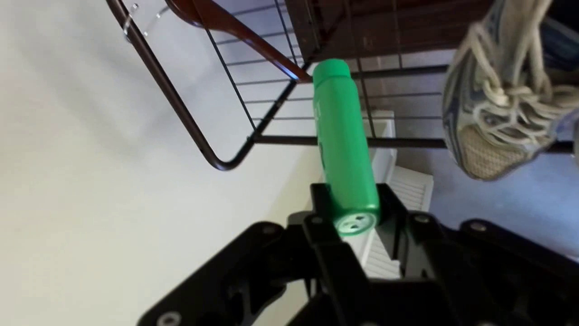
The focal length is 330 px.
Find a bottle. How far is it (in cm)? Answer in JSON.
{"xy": [344, 136], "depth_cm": 16.0}
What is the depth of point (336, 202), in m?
0.147
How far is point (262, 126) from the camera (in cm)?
54.3
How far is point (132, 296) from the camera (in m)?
0.755
